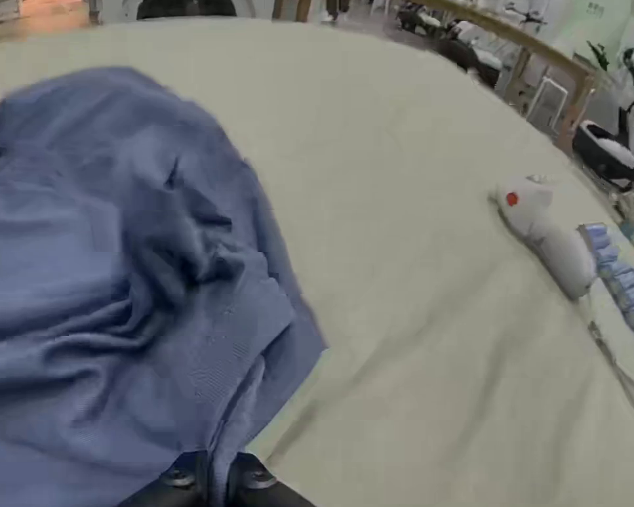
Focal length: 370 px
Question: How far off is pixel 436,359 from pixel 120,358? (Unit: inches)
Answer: 6.3 inches

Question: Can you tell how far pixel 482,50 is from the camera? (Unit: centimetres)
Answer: 352.3 centimetres

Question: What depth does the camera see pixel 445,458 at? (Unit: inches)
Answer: 6.1 inches

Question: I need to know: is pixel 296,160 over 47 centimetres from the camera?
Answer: no

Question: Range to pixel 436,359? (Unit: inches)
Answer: 7.6 inches

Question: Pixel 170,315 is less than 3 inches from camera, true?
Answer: no

